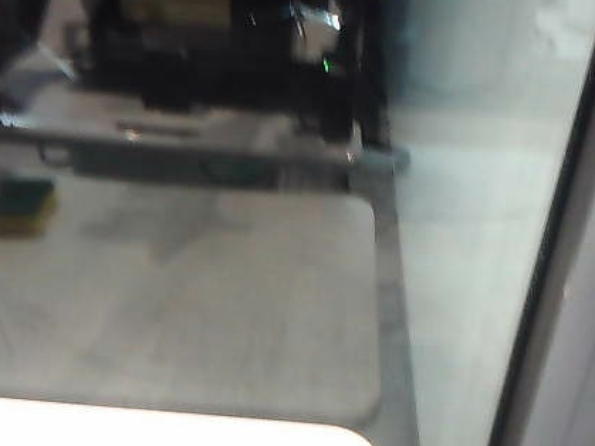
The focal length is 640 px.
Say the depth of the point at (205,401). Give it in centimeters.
60.3 cm or so.
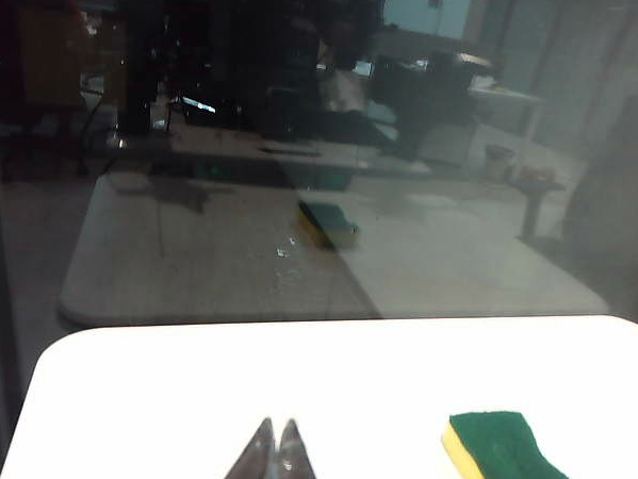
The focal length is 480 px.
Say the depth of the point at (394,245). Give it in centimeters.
51.2 cm or so.
